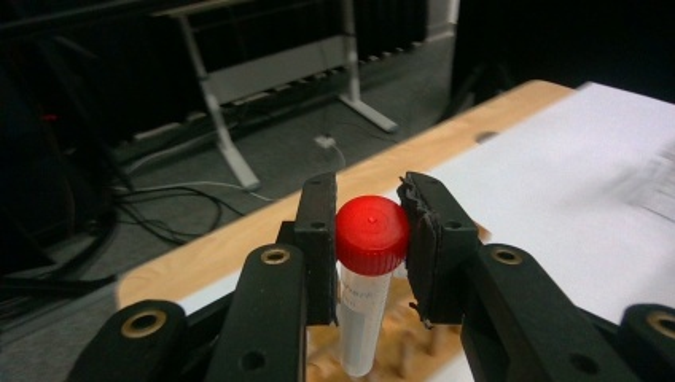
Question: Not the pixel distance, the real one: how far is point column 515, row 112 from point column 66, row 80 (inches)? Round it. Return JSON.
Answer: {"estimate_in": 51}

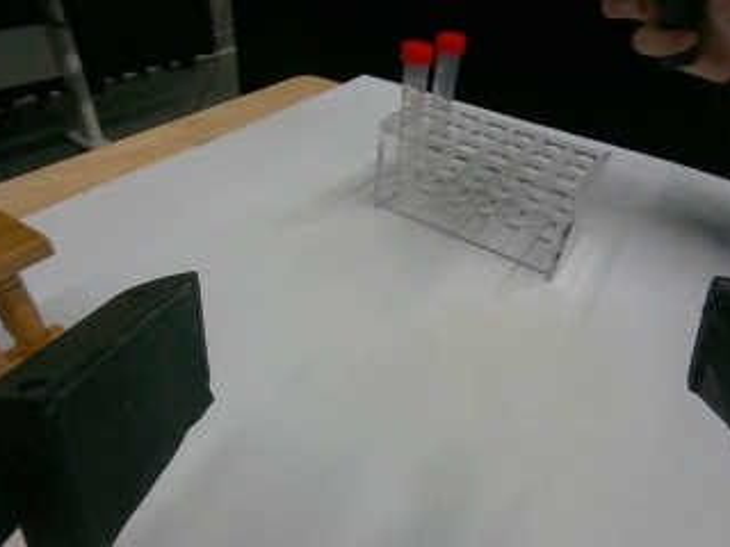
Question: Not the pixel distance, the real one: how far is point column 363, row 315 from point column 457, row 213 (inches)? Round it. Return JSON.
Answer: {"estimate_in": 5}

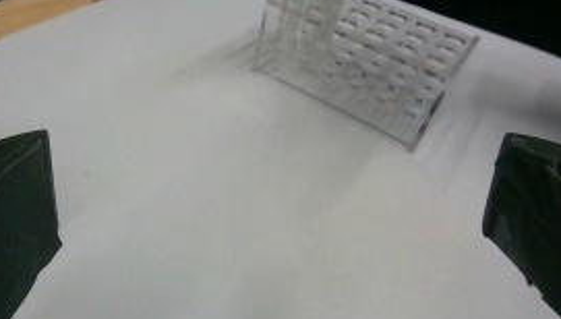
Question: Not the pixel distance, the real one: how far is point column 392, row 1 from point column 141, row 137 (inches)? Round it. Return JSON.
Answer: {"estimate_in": 16}

